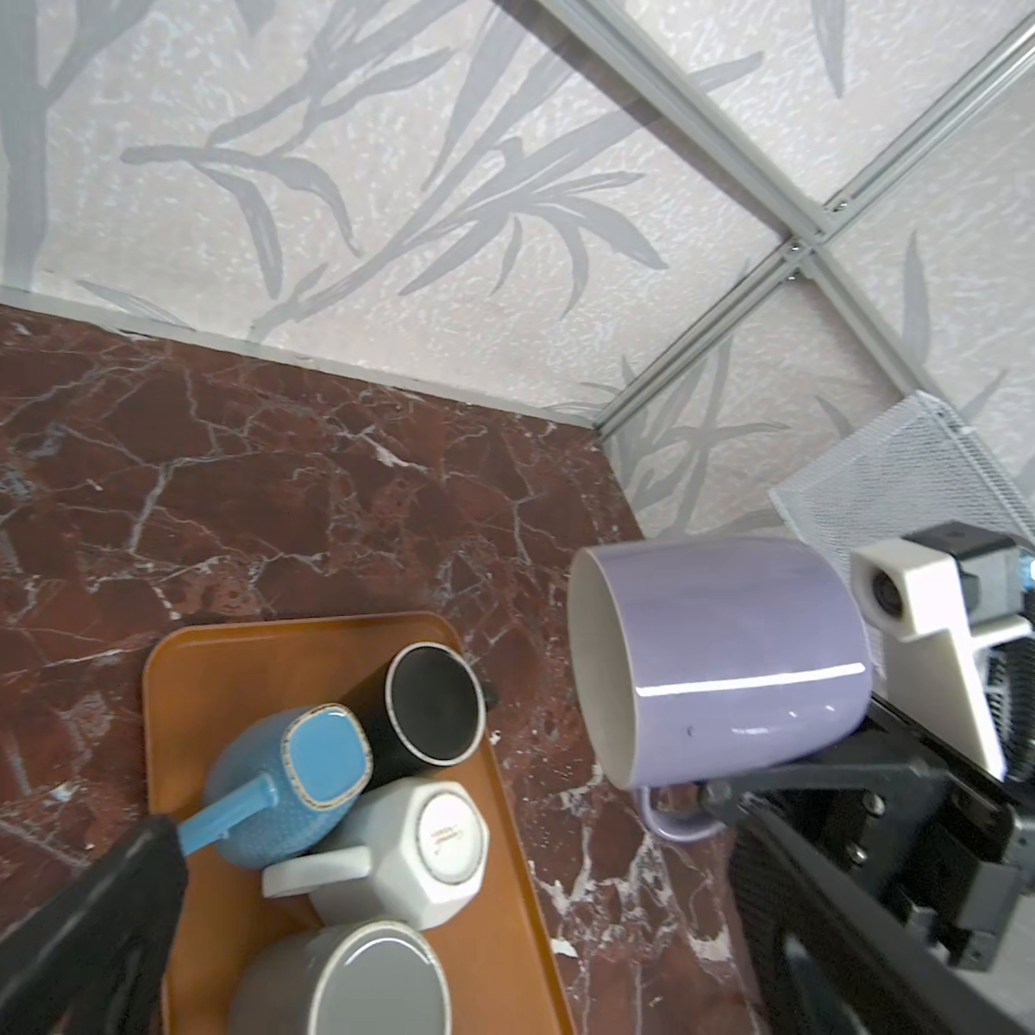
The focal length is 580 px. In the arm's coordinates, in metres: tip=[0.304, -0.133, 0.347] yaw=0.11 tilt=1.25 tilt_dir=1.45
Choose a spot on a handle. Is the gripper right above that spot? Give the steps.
Handle: at (297, 875)
Where the gripper would land: (90, 994)
Gap right in the image ~ 0.081 m
Gap up in the image ~ 0.050 m
Image right, in the arm's axes = (cos(yaw), sin(yaw)) = (cos(0.11), sin(0.11)) = (0.994, 0.110)
Image up, in the arm's axes = (-sin(yaw), cos(yaw)) = (-0.110, 0.994)
Move = gap right * image right + gap up * image up = 0.081 * (0.994, 0.110) + 0.050 * (-0.110, 0.994) = (0.075, 0.059) m
New position = tip + move = (0.304, -0.133) + (0.075, 0.059) = (0.379, -0.074) m
Distance to move = sqrt(0.075**2 + 0.059**2) = 0.095 m
Lined up (within 0.02 m)? 0.095 >= 0.02, so no
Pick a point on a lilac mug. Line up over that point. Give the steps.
Lilac mug: at (716, 630)
Where the gripper would land: (90, 994)
Gap right in the image ~ 0.118 m
Gap up in the image ~ 0.081 m
Image right, in the arm's axes = (cos(yaw), sin(yaw)) = (cos(0.11), sin(0.11)) = (0.994, 0.110)
Image up, in the arm's axes = (-sin(yaw), cos(yaw)) = (-0.110, 0.994)
Move = gap right * image right + gap up * image up = 0.118 * (0.994, 0.110) + 0.081 * (-0.110, 0.994) = (0.108, 0.093) m
New position = tip + move = (0.304, -0.133) + (0.108, 0.093) = (0.412, -0.040) m
Distance to move = sqrt(0.108**2 + 0.093**2) = 0.143 m
Lined up to begin with (within 0.02 m)? 0.143 >= 0.02, so no
